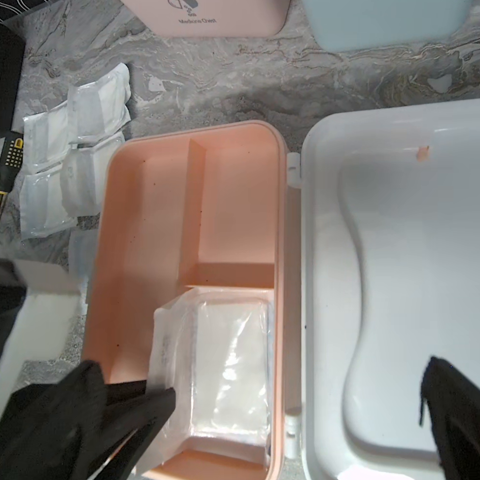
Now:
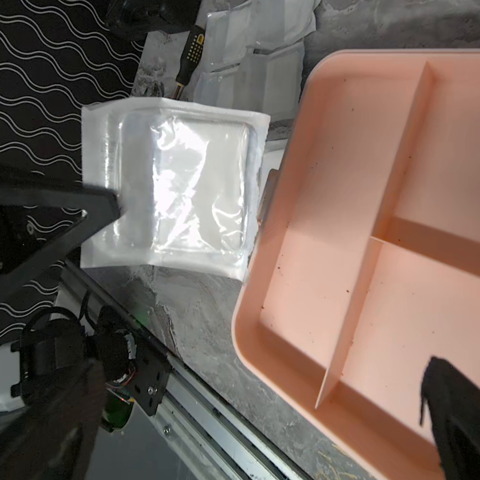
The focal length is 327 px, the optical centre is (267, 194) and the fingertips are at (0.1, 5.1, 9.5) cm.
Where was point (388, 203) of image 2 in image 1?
[191, 253]
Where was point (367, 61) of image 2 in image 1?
[152, 145]
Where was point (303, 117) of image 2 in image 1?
[109, 202]
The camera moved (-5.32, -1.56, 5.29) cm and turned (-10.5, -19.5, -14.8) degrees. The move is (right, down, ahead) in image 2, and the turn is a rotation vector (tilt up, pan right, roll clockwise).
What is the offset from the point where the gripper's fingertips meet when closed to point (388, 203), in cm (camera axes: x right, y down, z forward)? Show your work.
In image 1: (191, 253)
Lens distortion: small
With the camera's turn undone = (191, 253) rotated by (10.5, 19.5, 14.8) degrees = (299, 185)
Disparity in x = 299 - 388 = -89 px
Pixels from centre = 299 - 267 = 32 px
Depth = (focal length · move right - pixels from centre · move ahead) / disparity = (327 · (-5.32) - 32 · 5.29) / (-89) = (-1739.64 - 169.28) / (-89) = -1908.92 / (-89) = 21.4 cm
Right of the camera = (x - centre x) · depth / focal length = (388 - 267) · 21.4 / 327 = 7.9 cm
Down from the camera = (y - centre y) · depth / focal length = (203 - 194) · 21.4 / 327 = 0.6 cm
From the fingertips = (right, down, depth) - fingertips = (7.9, 0.6, 21.4) - (0.1, 5.1, 9.5) = (7.8, -4.5, 11.9) cm
Between the fingers? no
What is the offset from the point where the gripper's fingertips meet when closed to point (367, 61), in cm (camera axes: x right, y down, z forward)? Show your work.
In image 1: (152, 145)
Lens distortion: small
With the camera's turn undone = (152, 145) rotated by (10.5, 19.5, 14.8) degrees = (288, 72)
Disparity in x = 288 - 367 = -79 px
Pixels from centre = 288 - 267 = 21 px
Depth = (focal length · move right - pixels from centre · move ahead) / disparity = (327 · (-5.32) - 21 · 5.29) / (-79) = (-1739.64 - 111.09) / (-79) = -1850.73 / (-79) = 23.4 cm
Right of the camera ≈ 7.2 cm
Down from the camera ≈ -8.9 cm
From the fingertips = (right, down, depth) - fingertips = (7.2, -8.9, 23.4) - (0.1, 5.1, 9.5) = (7.1, -14.0, 13.9) cm
Between the fingers? no
